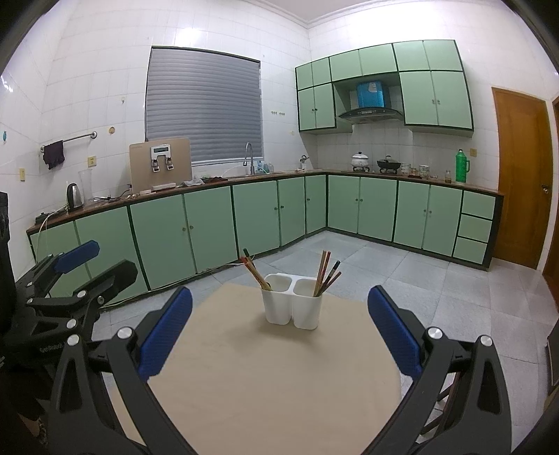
Depth reading at the sink tap at 252,168?
Options: 4.99 m | 2.31 m
=> 2.31 m
From the camera, how far is the white two-compartment holder at 292,308?
Options: 0.51 m | 0.26 m
=> 0.51 m
Which is closer to the camera if you compare the range hood at 370,114 and the table at 273,378?
Options: the table | the range hood
=> the table
